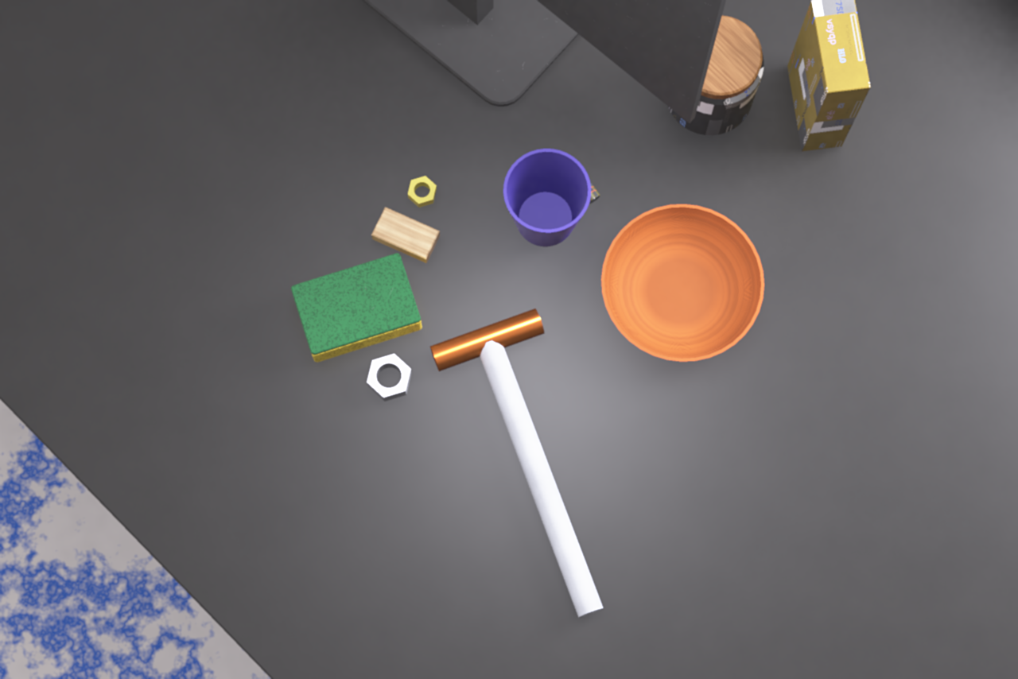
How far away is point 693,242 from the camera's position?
2.124m

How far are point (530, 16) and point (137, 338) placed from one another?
51.3 centimetres

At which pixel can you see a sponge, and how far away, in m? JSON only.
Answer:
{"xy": [356, 308], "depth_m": 2.076}

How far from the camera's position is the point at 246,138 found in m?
2.156

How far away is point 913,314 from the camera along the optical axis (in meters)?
2.117

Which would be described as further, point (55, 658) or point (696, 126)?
point (55, 658)

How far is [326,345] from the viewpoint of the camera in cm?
206.7

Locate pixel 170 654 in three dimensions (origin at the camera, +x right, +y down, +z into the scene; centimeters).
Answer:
(-47.0, 43.8, 297.0)

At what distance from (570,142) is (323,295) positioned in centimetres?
29.9

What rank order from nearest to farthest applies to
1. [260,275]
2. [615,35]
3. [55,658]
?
[615,35], [260,275], [55,658]

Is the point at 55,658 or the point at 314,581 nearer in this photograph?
the point at 314,581

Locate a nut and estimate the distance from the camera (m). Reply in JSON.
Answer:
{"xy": [423, 199], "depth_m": 2.128}

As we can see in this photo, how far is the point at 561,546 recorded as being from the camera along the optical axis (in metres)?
2.037

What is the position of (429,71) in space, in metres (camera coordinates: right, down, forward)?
(-0.081, -0.273, 2.174)

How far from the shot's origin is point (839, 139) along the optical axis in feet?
6.996

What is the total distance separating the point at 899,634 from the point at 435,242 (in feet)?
1.938

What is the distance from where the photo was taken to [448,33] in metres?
2.173

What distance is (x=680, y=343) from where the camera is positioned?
2.099 metres

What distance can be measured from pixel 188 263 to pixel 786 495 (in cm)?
63.3
